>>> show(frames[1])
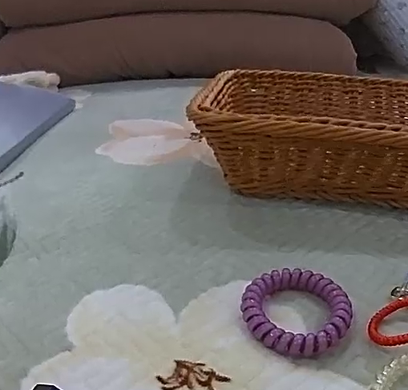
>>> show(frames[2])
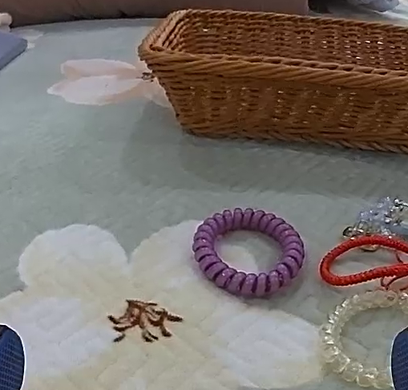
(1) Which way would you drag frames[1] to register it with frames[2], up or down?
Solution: up
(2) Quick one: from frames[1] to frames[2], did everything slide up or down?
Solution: up
